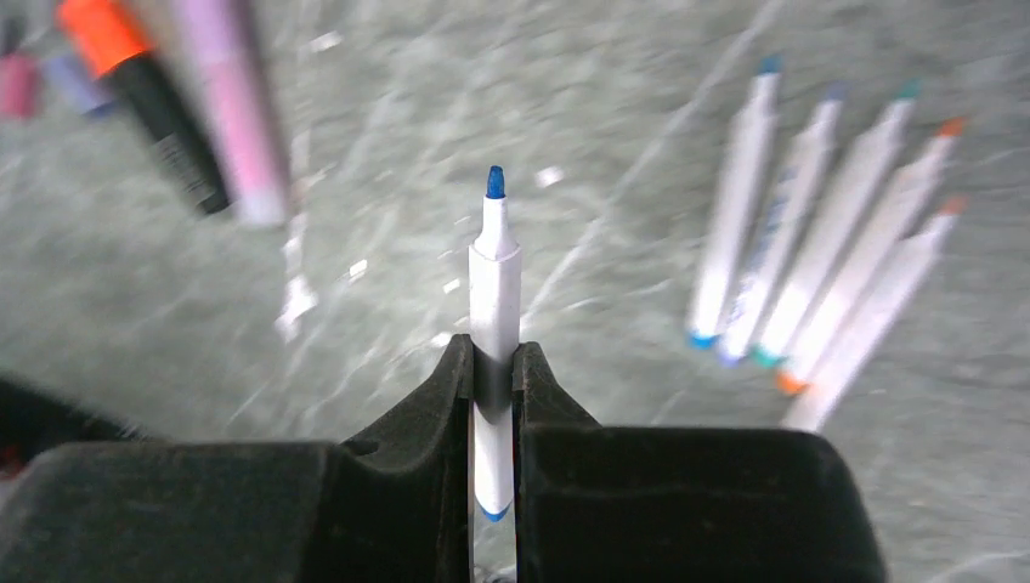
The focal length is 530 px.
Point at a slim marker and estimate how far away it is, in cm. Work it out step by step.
Position in the image: (873, 151)
Edges: (756, 360), (912, 81)
Span in pixels = √((912 − 756)² + (360 − 81)²) = 320 px
Real span ≈ 11.2 cm
Distance = focal length × real span ÷ span in pixels = 530 × 11.2 ÷ 320 = 18.6 cm
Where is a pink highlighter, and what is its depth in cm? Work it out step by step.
Position in the image: (237, 100)
Edges: (208, 118), (264, 101)
Span in pixels = √((264 − 208)² + (118 − 101)²) = 59 px
Real span ≈ 2.6 cm
Distance = focal length × real span ÷ span in pixels = 530 × 2.6 ÷ 59 = 23.4 cm
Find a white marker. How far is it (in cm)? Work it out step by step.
Position in the image: (752, 126)
Edges: (696, 346), (770, 56)
Span in pixels = √((770 − 696)² + (346 − 56)²) = 299 px
Real span ≈ 11.3 cm
Distance = focal length × real span ÷ span in pixels = 530 × 11.3 ÷ 299 = 20.0 cm
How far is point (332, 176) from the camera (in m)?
0.244
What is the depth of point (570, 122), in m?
0.210
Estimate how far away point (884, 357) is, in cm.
20.8
